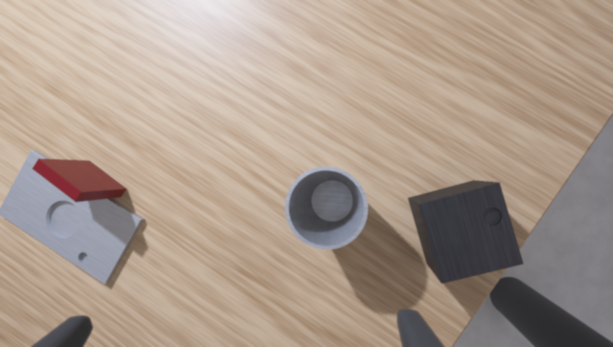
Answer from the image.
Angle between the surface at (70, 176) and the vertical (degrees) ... 0
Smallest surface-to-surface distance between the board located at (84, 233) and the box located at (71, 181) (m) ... 0.006
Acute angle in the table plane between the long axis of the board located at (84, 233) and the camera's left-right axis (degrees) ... 30
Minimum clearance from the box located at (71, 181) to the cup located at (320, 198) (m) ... 0.181
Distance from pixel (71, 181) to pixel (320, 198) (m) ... 0.225
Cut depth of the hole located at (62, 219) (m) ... 0.005
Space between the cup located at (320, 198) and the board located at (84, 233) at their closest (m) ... 0.170
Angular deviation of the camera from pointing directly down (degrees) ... 7
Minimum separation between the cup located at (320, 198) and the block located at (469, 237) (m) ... 0.040
